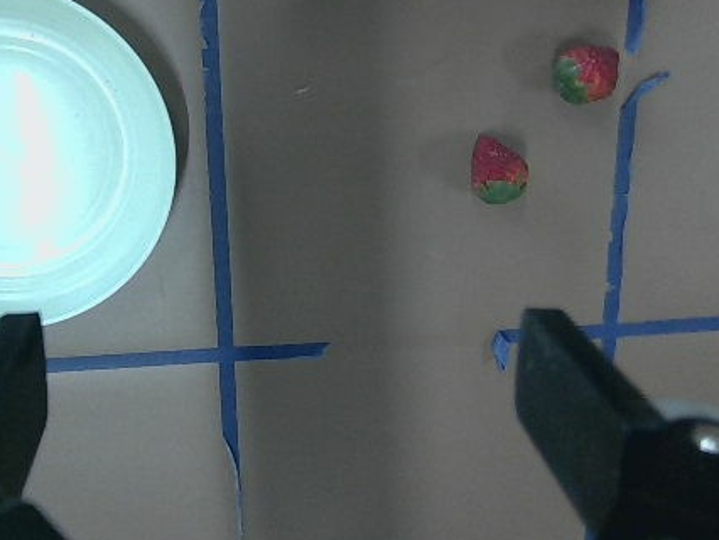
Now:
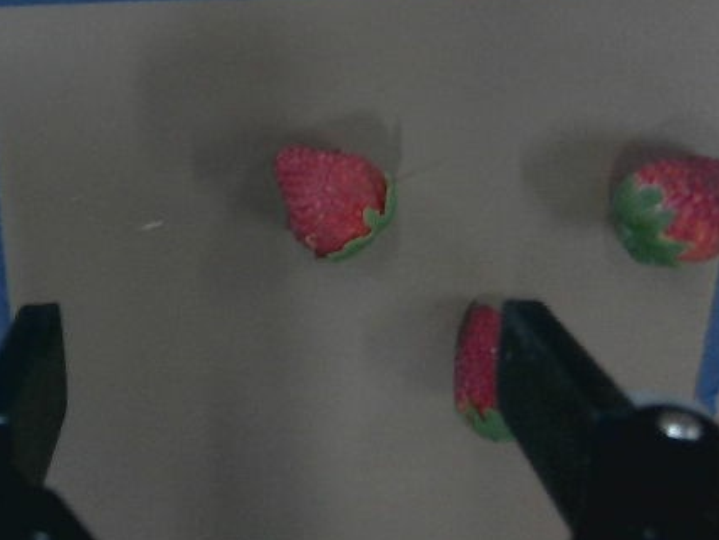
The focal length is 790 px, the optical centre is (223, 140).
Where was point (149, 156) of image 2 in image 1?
[301, 50]
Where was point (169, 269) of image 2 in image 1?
[310, 115]
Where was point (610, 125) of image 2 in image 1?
[549, 30]
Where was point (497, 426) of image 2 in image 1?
[493, 194]
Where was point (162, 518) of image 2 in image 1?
[302, 273]
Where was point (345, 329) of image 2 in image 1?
[407, 152]
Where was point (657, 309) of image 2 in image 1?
[585, 140]
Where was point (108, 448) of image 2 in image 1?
[273, 226]
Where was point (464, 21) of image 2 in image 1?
out of view
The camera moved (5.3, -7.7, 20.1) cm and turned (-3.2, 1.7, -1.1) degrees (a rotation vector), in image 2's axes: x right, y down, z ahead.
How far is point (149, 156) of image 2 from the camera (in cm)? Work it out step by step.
Match in image 1: (301, 50)
Lens distortion: small
Without the rotation = (301, 50) rotated by (3.2, -1.7, 1.1) degrees = (280, 7)
Shift in y = 7 - 156 = -149 px
Pixels from centre = 7 - 140 = -133 px
Depth = (focal length * move down - pixels from centre * move ahead) / shift = (790 * (-7.7) - (-133) * 20.1) / (-149) = (-6083 - (-2673.3)) / (-149) = -3409.7 / (-149) = 22.9 cm
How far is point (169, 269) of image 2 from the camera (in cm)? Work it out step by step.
Match in image 1: (310, 115)
Lens distortion: small
Without the rotation = (310, 115) rotated by (3.2, -1.7, 1.1) degrees = (287, 72)
Shift in y = 72 - 269 = -197 px
Pixels from centre = 72 - 140 = -68 px
Depth = (focal length * move down - pixels from centre * move ahead) / shift = (790 * (-7.7) - (-68) * 20.1) / (-197) = (-6083 - (-1366.8)) / (-197) = -4716.2 / (-197) = 23.9 cm
